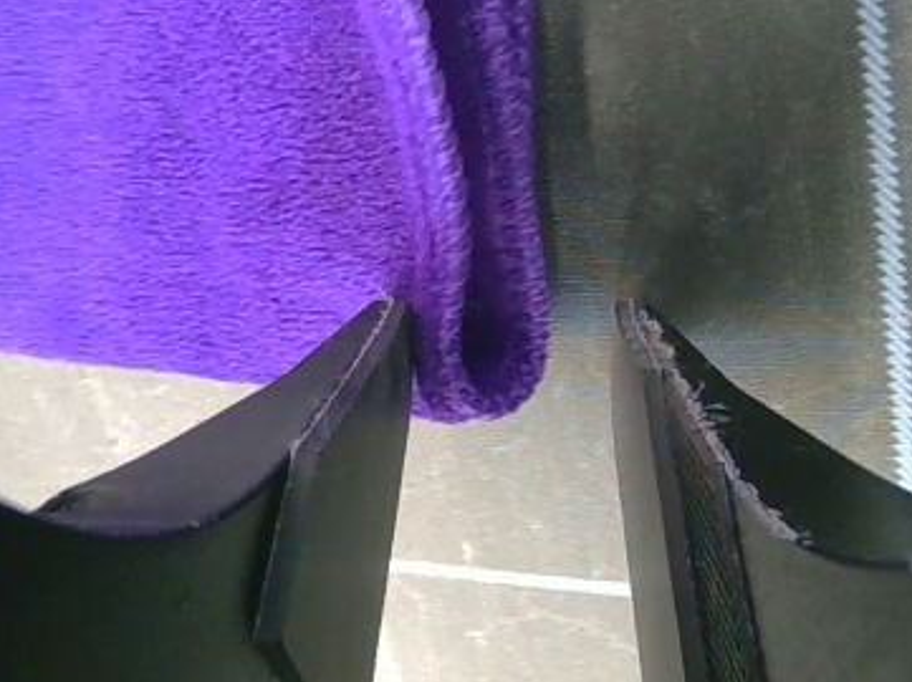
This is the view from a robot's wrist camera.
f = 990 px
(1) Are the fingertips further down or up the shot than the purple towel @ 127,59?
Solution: down
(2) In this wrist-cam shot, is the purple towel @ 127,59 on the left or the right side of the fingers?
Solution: left
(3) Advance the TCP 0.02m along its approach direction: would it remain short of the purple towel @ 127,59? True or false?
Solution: true
